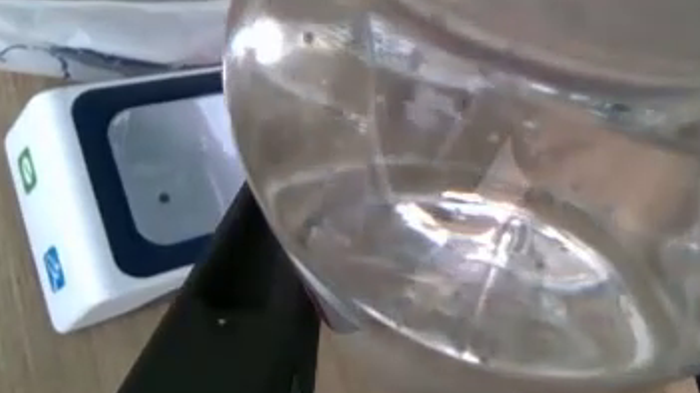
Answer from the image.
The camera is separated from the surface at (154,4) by 33.1 centimeters.
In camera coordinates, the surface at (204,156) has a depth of 32.1 centimeters.
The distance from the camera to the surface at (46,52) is 32.2 centimeters.
